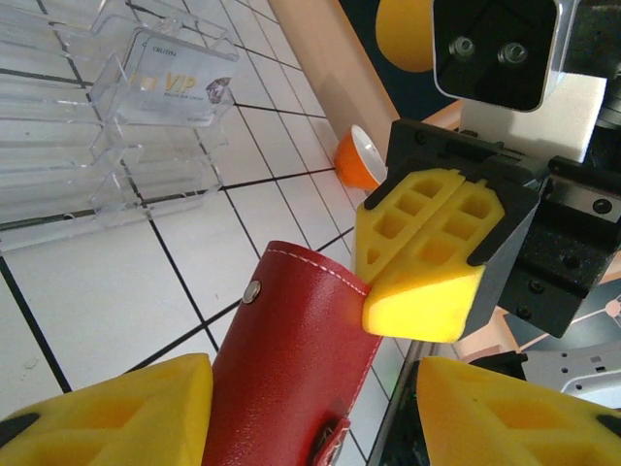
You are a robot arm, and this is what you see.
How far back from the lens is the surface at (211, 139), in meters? 0.385 meters
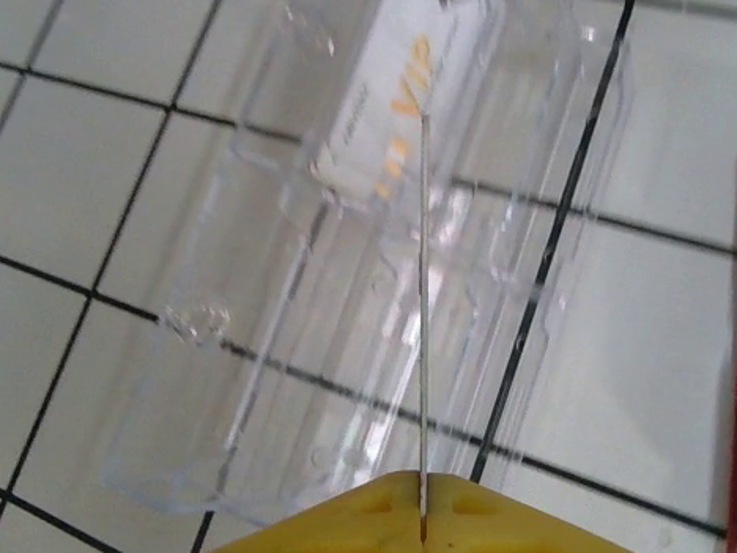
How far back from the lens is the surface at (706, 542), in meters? 0.209 meters
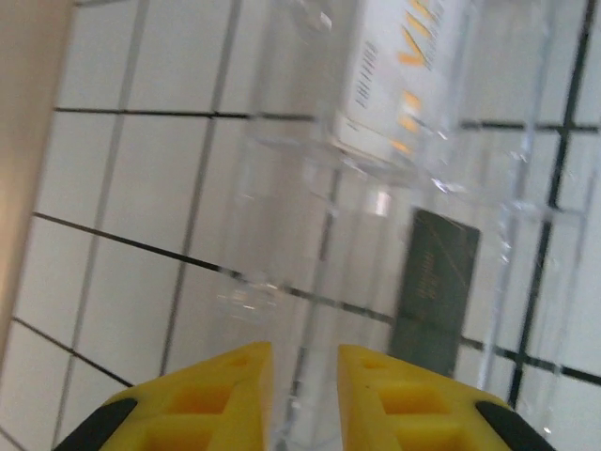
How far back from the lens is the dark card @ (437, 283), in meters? 0.123 meters
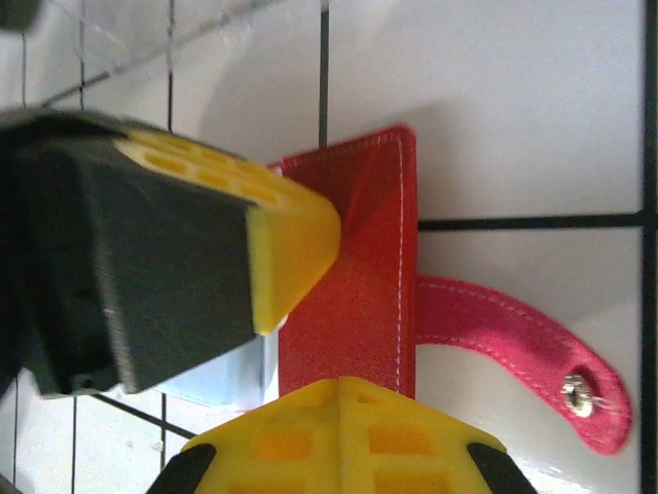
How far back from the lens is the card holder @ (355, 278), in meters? 0.124 meters
